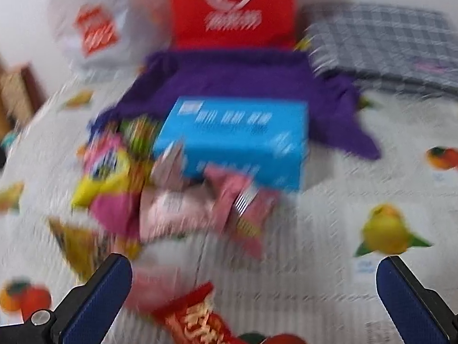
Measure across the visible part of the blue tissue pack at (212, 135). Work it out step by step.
Real size ≈ 15.4 cm
Opposite edges: (161, 128), (307, 148)
Size in the image = sqrt((307 - 161)^2 + (148 - 128)^2) = 147 px
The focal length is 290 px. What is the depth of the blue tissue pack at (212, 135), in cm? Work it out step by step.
Depth = focal length * real size / size in the image = 290 * 15.4 / 147 = 30.4 cm
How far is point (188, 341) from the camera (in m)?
0.180
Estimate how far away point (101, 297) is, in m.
0.081
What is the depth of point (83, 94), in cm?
48.8
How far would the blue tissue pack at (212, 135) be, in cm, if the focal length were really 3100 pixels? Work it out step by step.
Depth = focal length * real size / size in the image = 3100 * 15.4 / 147 = 324.8 cm
